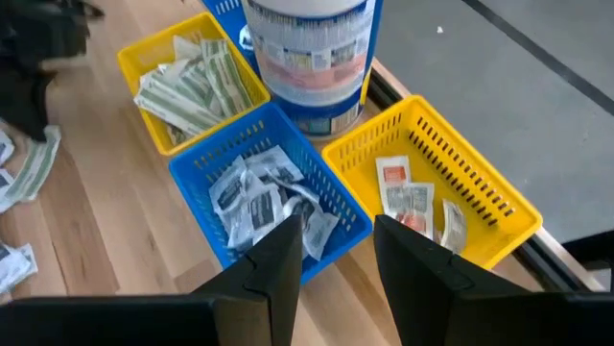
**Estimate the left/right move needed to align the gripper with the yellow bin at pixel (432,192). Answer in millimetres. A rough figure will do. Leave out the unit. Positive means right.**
104

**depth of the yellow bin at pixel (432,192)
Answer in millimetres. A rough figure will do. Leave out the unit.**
298

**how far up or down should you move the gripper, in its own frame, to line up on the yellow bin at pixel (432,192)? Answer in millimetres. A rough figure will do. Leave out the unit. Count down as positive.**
67

